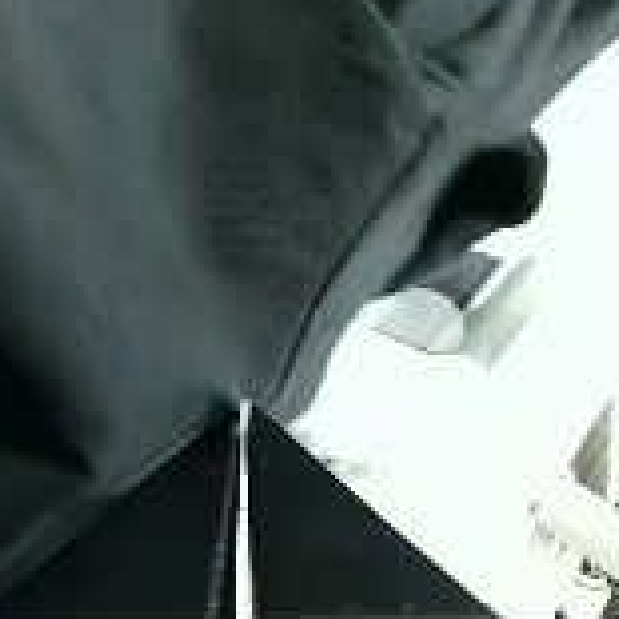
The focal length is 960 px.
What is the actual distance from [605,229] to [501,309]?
0.135 meters

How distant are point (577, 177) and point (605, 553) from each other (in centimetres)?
20.3

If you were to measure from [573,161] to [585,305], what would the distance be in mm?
96

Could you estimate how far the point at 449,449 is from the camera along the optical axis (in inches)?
18.30

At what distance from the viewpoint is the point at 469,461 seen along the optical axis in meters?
0.485

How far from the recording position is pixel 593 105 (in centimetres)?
53.4

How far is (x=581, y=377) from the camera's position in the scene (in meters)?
0.595

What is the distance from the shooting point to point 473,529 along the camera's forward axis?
50.1 centimetres

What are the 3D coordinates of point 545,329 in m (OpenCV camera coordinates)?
(0.129, 0.011, 0.537)

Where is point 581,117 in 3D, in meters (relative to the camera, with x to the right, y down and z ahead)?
(0.145, -0.103, 0.523)

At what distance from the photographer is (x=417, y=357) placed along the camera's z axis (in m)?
0.423

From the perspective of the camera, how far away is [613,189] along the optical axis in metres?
0.591

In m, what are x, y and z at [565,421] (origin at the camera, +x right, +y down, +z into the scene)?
(0.150, 0.066, 0.581)

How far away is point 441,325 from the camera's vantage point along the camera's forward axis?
17.41 inches

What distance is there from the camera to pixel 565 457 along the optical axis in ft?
1.945
